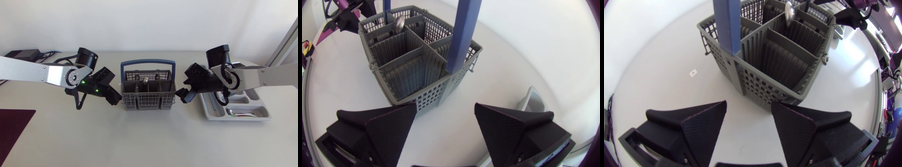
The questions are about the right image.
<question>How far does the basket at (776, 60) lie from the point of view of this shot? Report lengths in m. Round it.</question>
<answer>0.14m</answer>
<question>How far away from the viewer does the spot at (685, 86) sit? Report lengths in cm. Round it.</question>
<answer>21cm</answer>
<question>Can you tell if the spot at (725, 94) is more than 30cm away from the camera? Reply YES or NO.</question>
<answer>NO</answer>
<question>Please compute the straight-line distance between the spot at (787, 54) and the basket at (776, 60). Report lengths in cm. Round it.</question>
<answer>2cm</answer>
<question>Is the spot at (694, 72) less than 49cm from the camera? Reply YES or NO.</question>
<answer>YES</answer>
